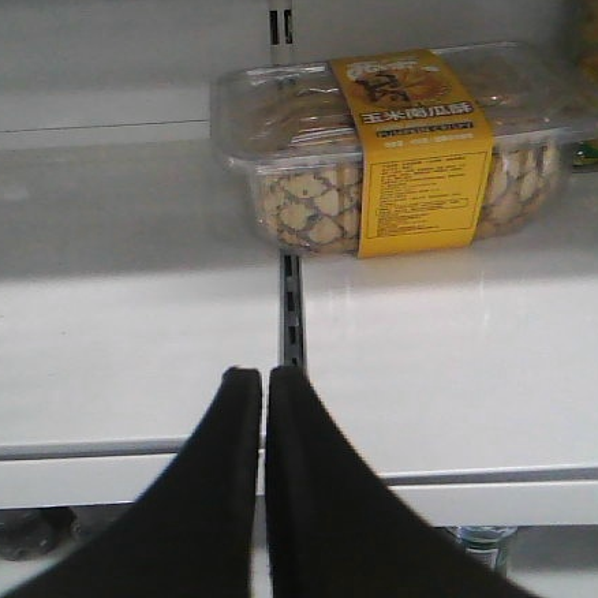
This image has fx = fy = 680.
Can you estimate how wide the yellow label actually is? Around 7.2 centimeters.
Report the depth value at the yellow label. Around 38.2 centimeters.
